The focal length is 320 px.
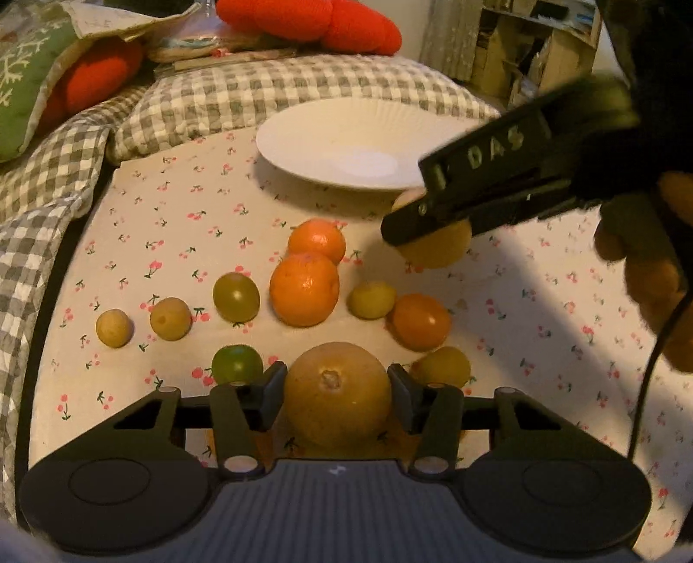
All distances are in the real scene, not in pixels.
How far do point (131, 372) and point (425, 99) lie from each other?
1.601ft

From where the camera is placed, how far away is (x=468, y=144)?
0.285 feet

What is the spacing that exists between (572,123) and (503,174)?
0.092 ft

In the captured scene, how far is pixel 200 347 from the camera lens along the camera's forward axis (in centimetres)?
18.2

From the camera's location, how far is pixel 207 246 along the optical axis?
0.235 m

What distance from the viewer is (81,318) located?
0.616 ft

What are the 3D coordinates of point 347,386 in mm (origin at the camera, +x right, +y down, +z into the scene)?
(4, 32, 114)

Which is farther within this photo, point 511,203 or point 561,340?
point 561,340

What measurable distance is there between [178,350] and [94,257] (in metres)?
0.142

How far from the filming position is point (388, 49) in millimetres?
463

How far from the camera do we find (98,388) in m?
0.157

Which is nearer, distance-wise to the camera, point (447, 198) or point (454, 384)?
point (447, 198)

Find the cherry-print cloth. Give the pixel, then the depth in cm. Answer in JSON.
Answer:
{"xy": [173, 225], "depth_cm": 25.0}

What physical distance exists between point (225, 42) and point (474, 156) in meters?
0.600

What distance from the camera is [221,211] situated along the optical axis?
0.261 m

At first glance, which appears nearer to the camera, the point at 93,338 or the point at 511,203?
the point at 511,203

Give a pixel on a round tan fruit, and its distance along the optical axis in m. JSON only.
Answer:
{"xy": [337, 394], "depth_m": 0.113}

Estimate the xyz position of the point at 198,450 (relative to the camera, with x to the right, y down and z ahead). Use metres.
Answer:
(-0.072, 0.080, 0.144)

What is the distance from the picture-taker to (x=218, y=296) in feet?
0.600
